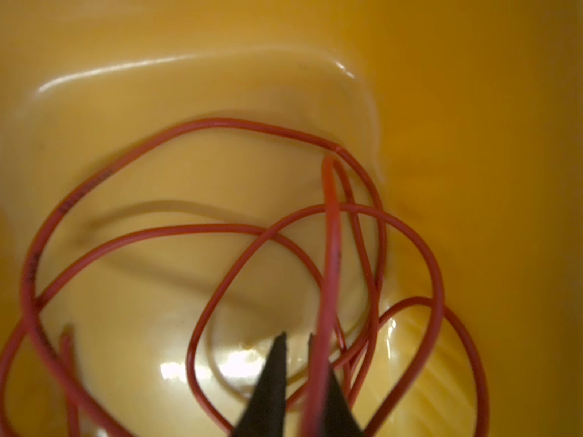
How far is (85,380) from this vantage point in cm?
9.7

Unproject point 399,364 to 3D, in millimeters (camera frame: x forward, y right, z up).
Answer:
(115, 50, -63)

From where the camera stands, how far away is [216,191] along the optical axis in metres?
0.095

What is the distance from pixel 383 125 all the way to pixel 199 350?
0.367ft

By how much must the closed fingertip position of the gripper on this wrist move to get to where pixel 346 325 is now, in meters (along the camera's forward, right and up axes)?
(0.013, 0.024, 0.003)

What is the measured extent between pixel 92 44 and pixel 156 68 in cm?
1.7

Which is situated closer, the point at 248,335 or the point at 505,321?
the point at 505,321

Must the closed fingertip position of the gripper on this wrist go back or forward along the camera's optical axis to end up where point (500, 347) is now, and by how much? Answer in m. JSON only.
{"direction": "back", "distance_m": 0.027}

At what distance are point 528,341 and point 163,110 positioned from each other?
0.127 m

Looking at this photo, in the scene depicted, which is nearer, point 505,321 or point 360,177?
point 505,321

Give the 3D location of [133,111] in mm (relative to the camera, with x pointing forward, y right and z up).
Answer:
(85, -55, 35)

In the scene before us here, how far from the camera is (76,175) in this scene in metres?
0.085

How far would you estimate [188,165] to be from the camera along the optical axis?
0.091 metres

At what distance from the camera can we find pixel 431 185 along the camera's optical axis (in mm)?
82

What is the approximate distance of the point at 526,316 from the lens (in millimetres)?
61

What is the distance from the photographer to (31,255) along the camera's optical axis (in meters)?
0.084

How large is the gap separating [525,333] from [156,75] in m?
0.129

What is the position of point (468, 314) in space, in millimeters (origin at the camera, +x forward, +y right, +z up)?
(78, 56, -29)

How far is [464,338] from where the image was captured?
0.080 metres

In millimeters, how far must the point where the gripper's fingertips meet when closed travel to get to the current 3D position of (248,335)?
21

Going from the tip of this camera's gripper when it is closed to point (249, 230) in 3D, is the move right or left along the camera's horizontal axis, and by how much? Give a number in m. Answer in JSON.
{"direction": "left", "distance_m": 0.018}

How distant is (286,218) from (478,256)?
64 millimetres

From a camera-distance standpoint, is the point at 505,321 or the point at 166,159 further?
the point at 166,159

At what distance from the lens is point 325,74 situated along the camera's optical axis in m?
0.090
